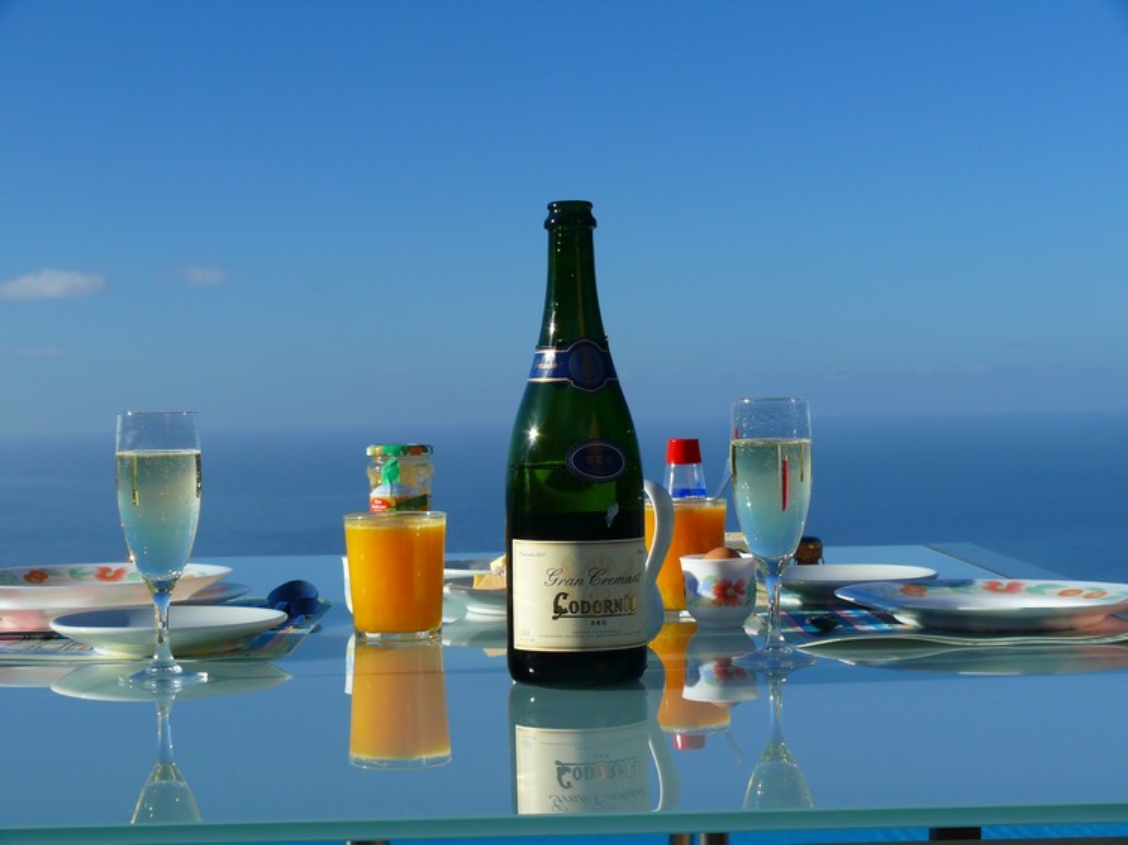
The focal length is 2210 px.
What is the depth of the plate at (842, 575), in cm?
192.2
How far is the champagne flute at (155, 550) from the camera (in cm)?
145.5
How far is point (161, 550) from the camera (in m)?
1.43
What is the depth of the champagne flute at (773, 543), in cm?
149.4
